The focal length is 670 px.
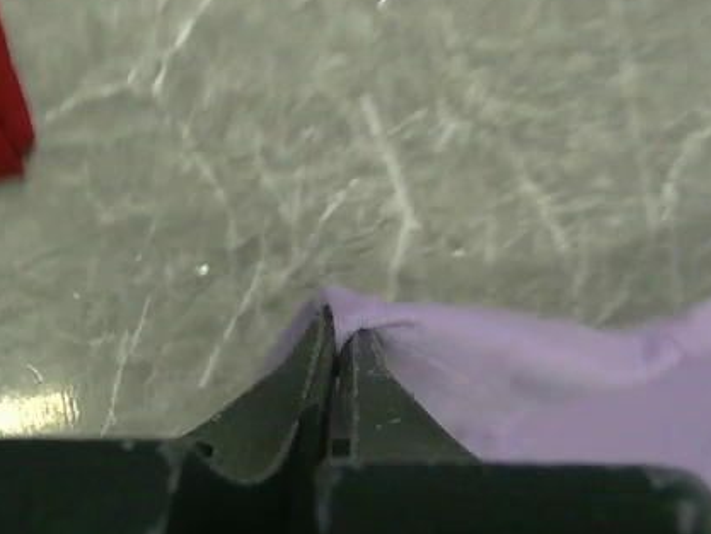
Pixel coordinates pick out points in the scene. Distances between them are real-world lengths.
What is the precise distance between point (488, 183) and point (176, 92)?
0.228m

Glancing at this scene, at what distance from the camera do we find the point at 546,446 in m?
0.399

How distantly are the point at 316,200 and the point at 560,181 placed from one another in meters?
0.208

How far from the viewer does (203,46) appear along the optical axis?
42.7 cm

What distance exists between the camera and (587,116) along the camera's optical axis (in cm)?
55.2

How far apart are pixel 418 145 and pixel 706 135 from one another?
0.318 meters

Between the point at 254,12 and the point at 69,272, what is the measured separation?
214mm

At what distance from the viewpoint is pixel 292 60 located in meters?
0.451

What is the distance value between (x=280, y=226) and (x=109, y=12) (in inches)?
6.58

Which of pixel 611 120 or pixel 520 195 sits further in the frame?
pixel 611 120

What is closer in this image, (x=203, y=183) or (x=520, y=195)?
(x=203, y=183)

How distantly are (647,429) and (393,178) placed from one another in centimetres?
24.0

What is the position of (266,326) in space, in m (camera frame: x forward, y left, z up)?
(0.396, 0.052, -0.035)

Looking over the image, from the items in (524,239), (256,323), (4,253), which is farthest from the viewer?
(524,239)

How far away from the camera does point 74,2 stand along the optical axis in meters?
0.399

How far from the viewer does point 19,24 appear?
0.383 meters

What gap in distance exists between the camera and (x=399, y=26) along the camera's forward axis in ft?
1.626

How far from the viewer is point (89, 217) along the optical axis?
1.220 feet

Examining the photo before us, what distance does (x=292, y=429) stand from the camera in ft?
0.280

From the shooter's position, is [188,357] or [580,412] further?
[580,412]

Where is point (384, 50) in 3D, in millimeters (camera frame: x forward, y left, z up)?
(484, -21, 158)

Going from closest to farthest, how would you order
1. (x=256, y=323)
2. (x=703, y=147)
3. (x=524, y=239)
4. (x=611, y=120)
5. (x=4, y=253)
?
(x=4, y=253) < (x=256, y=323) < (x=524, y=239) < (x=611, y=120) < (x=703, y=147)

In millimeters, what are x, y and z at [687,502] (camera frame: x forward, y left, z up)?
(32, -16, -12)
